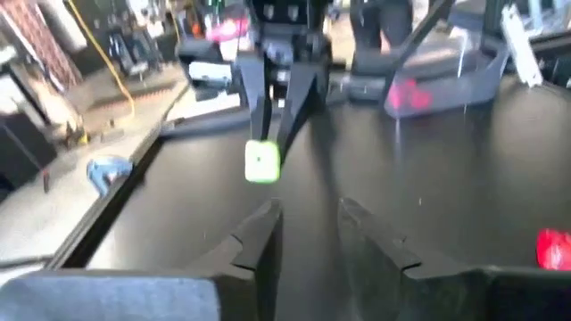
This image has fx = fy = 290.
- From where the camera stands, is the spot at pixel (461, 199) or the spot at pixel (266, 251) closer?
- The spot at pixel (266, 251).
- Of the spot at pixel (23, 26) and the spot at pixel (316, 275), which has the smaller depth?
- The spot at pixel (316, 275).
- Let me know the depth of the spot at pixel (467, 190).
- About 33.0 cm.
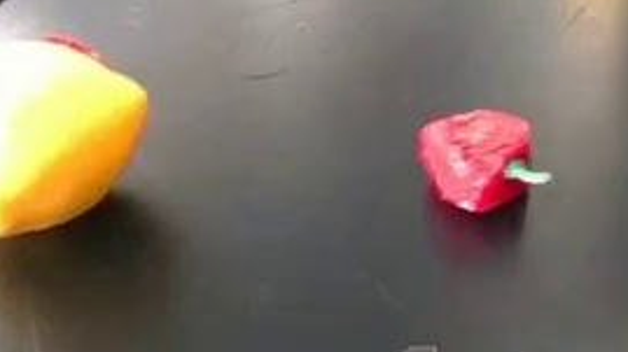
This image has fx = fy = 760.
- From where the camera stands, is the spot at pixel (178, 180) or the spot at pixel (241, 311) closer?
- The spot at pixel (241, 311).
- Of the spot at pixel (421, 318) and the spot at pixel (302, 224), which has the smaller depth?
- The spot at pixel (421, 318).
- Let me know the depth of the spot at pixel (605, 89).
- About 27.7 cm.
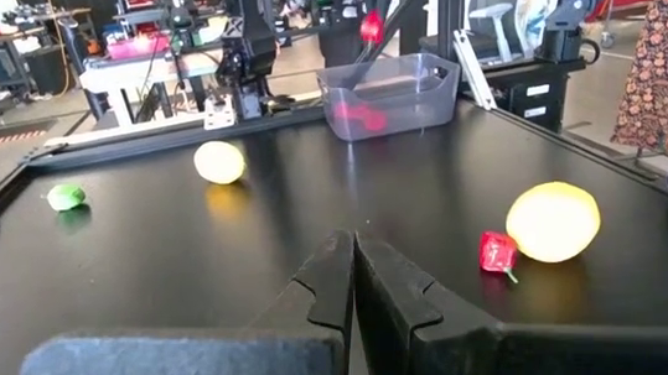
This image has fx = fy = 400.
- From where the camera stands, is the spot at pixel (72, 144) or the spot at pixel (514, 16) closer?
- The spot at pixel (72, 144).
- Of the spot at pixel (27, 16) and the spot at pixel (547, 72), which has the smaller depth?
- The spot at pixel (547, 72).
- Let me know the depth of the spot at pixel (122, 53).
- About 157.4 cm.
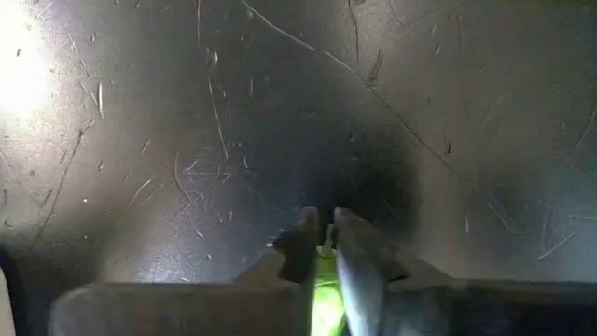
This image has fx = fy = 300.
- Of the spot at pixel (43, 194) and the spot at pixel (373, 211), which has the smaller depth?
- The spot at pixel (373, 211).
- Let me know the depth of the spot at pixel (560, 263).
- About 10.4 cm.
